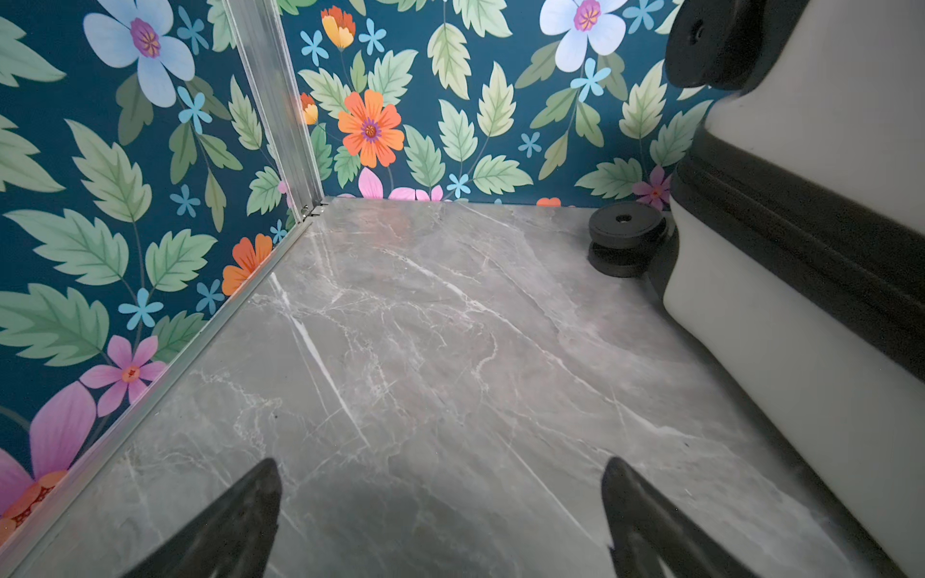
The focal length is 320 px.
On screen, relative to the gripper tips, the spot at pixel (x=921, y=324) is higher.
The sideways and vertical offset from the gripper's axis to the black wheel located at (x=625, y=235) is 162 millimetres right and 1 millimetre up.
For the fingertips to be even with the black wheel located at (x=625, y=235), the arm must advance 212 millimetres.
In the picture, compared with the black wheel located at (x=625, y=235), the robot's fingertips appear lower.
